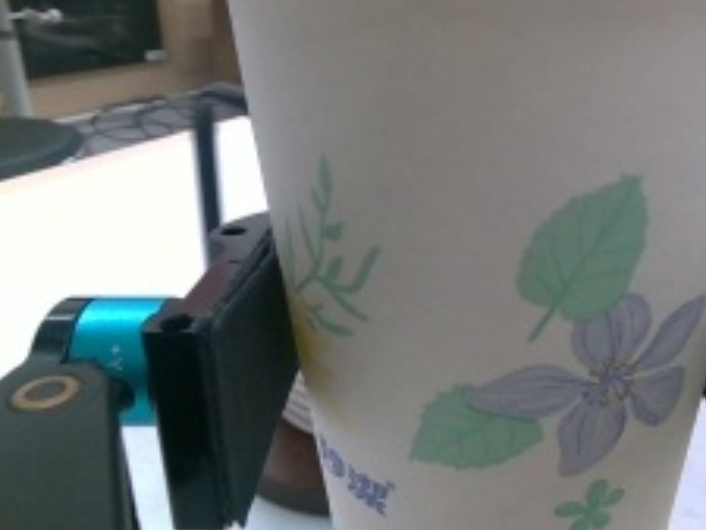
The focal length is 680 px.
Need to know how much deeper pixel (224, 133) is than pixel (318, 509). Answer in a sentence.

Along the viewing axis, pixel (224, 133) lies beyond pixel (318, 509) by 13.3 inches.

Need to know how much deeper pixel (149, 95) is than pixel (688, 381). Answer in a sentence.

Along the viewing axis, pixel (149, 95) lies beyond pixel (688, 381) by 107.6 inches.

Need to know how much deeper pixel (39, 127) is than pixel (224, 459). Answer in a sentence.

Along the viewing axis, pixel (39, 127) lies beyond pixel (224, 459) by 44.9 inches.

